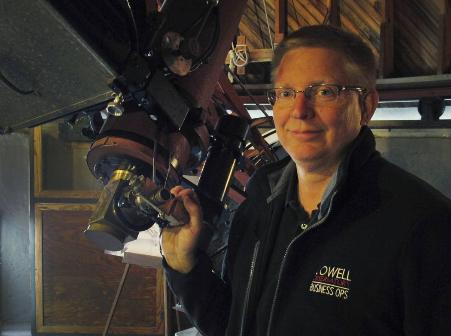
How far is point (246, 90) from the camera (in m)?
1.94
